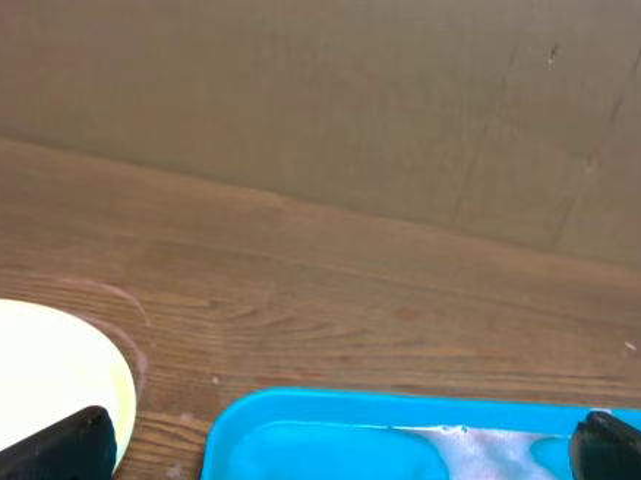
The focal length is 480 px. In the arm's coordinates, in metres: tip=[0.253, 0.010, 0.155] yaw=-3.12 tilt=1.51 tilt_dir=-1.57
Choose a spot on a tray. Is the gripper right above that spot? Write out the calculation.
Tray: pixel (229, 441)
Where the gripper would land: below the picture
Error right in the picture ~ -0.032 m
Error up in the picture ~ 0.120 m
Picture right, in the arm's axes = (cos(yaw), sin(yaw)) = (cos(-3.12), sin(-3.12)) = (-1.000, -0.022)
Picture up, in the arm's axes = (-sin(yaw), cos(yaw)) = (0.022, -1.000)
Move = error right * picture right + error up * picture up = -0.032 * (-1.000, -0.022) + 0.120 * (0.022, -1.000) = (0.035, -0.119) m
New position = tip + move = (0.253, 0.010) + (0.035, -0.119) = (0.288, -0.109) m
Length of the move = sqrt(0.035**2 + (-0.119)**2) = 0.124 m
Lined up (within 0.02 m)? 0.124 >= 0.02, so no
